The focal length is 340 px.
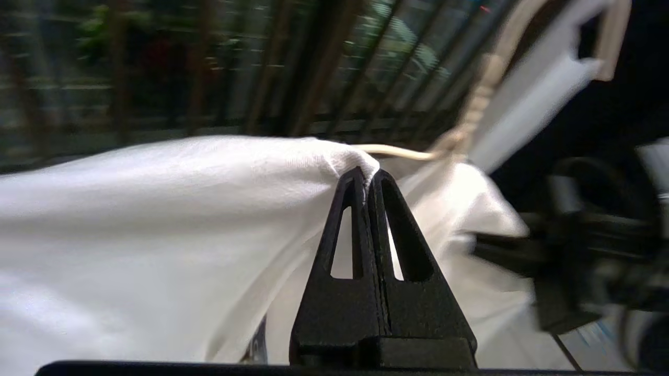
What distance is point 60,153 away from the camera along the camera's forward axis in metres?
0.66

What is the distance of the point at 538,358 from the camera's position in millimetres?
1293

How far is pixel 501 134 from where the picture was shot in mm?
1374

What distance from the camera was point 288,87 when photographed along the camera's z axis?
81.7 centimetres
